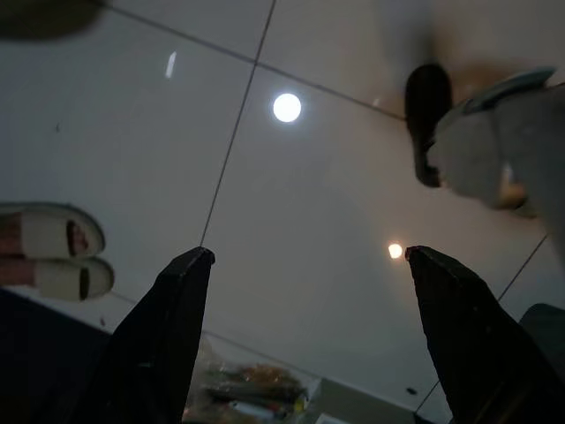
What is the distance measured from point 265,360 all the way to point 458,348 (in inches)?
33.64

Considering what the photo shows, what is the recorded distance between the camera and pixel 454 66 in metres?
0.59

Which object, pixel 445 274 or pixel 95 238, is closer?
pixel 445 274

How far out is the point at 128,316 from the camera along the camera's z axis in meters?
0.08

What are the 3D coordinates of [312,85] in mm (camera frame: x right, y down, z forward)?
(52, -222, 641)

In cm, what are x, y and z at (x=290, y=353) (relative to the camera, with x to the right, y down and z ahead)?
(1.5, 34.8, 85.4)

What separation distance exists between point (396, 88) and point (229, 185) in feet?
1.21

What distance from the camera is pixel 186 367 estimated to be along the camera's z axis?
3.23 inches

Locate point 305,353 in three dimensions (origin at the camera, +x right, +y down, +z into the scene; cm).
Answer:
(5.1, 34.6, 85.0)

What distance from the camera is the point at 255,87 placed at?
2.155 feet

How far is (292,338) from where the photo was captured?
2.766 ft

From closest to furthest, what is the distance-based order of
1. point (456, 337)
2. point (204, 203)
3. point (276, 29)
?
1. point (456, 337)
2. point (276, 29)
3. point (204, 203)

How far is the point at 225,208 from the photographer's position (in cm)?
76.2

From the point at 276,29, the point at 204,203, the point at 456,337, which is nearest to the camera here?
the point at 456,337

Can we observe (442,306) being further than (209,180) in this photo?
No

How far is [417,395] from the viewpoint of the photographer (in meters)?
0.84

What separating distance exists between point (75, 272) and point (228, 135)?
488mm

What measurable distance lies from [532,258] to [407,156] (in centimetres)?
31.7

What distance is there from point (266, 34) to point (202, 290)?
24.34 inches

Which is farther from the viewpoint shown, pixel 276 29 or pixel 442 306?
pixel 276 29

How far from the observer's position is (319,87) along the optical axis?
64.1 centimetres

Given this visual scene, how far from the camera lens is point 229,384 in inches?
33.88

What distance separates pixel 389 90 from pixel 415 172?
0.15 meters
